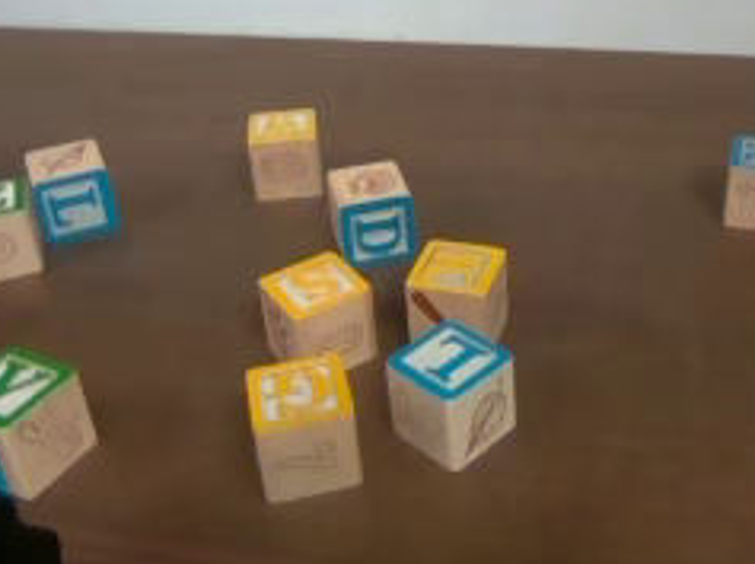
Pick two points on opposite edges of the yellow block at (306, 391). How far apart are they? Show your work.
Actual size ≈ 3.1 cm
Edge pixels: (248, 402), (349, 384)
Size in pixels = √((349 - 248)² + (402 - 384)²) = 103 px
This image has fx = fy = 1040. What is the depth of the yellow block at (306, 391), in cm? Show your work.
Distance from the camera = focal length × actual size / size in pixels = 1040 × 3.1 / 103 = 31.3 cm
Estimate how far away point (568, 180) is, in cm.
49.6
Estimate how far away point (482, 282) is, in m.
0.375
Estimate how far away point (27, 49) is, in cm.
63.9
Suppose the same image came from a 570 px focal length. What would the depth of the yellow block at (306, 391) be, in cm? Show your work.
Distance from the camera = focal length × actual size / size in pixels = 570 × 3.1 / 103 = 17.2 cm
